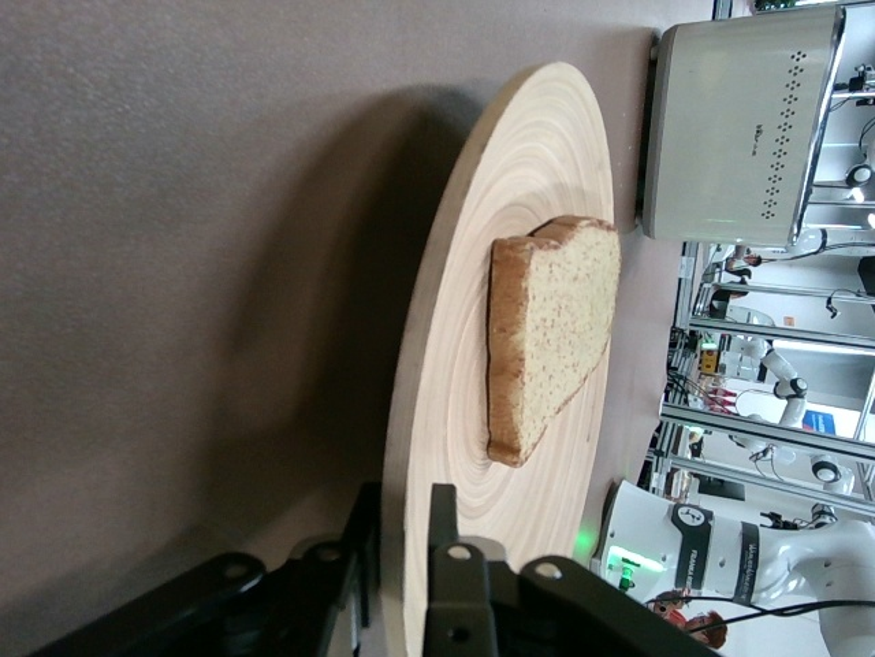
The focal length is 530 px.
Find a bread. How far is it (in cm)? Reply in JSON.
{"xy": [554, 277], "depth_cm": 25.0}
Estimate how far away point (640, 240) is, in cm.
72.7
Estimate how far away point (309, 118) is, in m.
0.155
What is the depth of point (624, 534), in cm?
80.1
